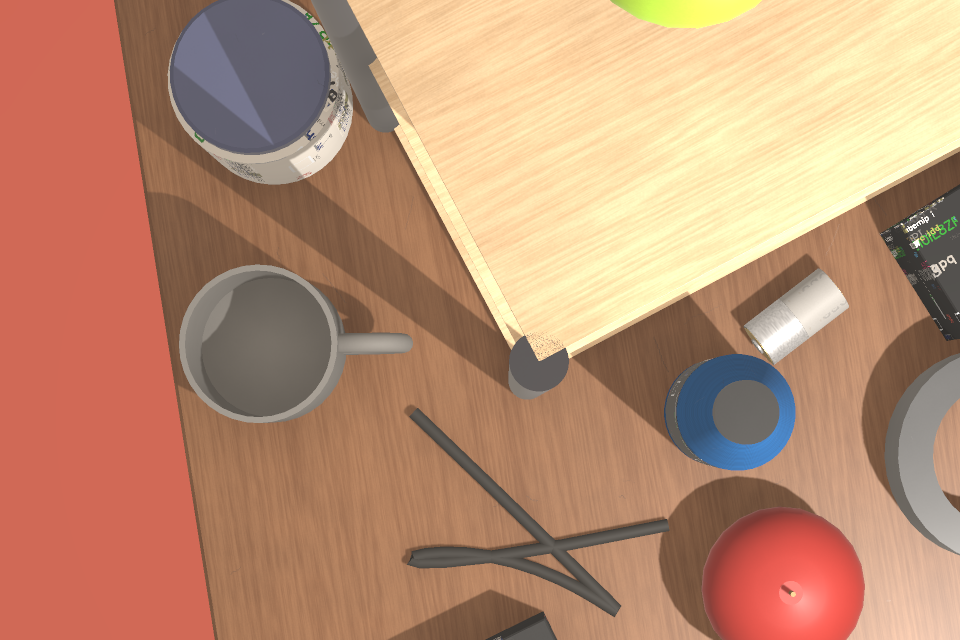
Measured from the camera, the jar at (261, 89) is 1.2 m away.
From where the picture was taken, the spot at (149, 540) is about 2.1 m away.
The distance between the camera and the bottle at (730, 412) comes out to 1.2 m.
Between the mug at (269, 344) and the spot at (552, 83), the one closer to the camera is the spot at (552, 83).
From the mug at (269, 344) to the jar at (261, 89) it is 0.2 m.
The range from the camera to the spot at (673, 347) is 1.4 m.
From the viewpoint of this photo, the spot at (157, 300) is 2.1 m away.
